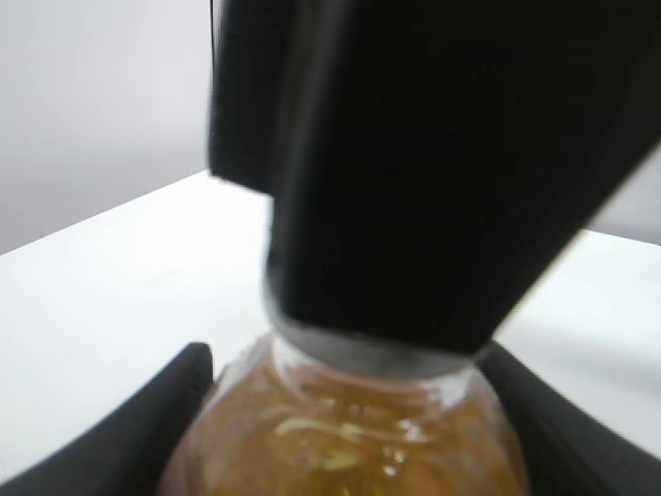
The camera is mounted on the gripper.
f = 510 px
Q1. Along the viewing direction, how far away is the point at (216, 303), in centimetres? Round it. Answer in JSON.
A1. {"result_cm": 40}

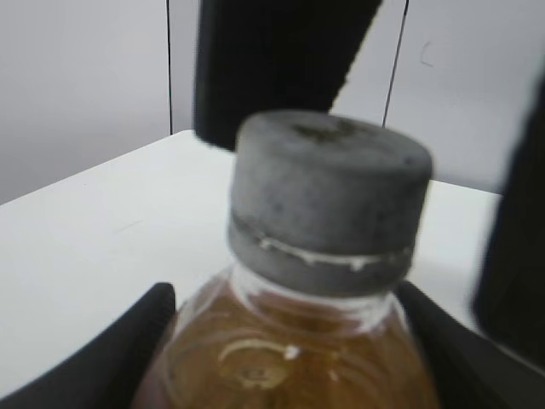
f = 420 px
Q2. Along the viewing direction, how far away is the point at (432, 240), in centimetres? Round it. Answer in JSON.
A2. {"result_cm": 45}

